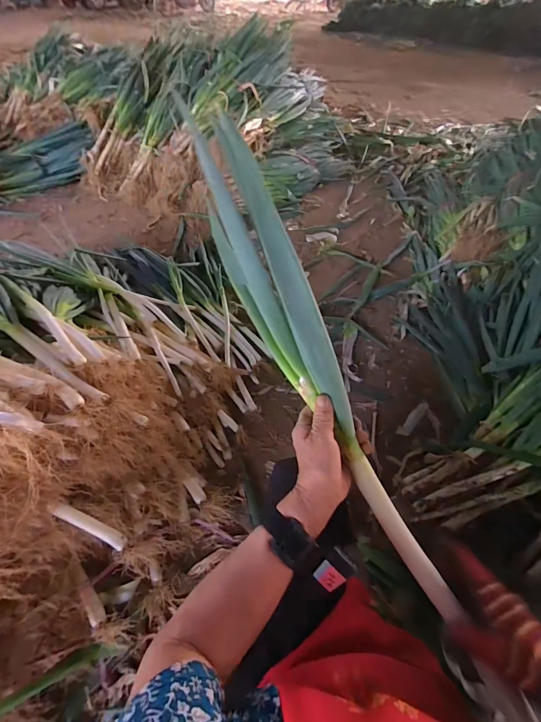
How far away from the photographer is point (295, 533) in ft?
1.13

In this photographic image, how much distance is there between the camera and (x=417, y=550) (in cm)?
37.6

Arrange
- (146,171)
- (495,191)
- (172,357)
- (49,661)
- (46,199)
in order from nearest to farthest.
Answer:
(49,661) → (172,357) → (495,191) → (146,171) → (46,199)

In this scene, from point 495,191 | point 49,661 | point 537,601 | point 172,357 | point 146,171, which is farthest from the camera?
point 146,171

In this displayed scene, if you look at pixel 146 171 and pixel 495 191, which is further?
pixel 146 171

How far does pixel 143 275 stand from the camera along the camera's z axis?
1365 mm

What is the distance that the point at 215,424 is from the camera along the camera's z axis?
1.00 meters

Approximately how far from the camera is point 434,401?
96.3 cm

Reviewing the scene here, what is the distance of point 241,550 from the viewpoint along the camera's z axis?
34.3 cm

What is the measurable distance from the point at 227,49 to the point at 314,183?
0.72m

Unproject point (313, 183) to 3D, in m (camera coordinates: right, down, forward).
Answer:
(0.225, -0.933, 1.800)

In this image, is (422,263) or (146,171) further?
(146,171)

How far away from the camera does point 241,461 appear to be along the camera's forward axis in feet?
3.03

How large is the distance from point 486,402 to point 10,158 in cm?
266.9

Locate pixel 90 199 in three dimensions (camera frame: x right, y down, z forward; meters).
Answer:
(-1.010, -0.910, 1.925)

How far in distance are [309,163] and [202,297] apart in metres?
1.00

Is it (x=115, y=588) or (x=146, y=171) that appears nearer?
(x=115, y=588)

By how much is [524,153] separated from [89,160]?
6.648 feet

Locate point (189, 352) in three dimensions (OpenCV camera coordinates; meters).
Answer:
(-0.240, -0.027, 1.017)

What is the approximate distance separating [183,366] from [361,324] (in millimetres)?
629

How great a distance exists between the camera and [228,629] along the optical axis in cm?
32.1

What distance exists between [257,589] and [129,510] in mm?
529

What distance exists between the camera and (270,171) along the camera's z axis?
1.75 metres
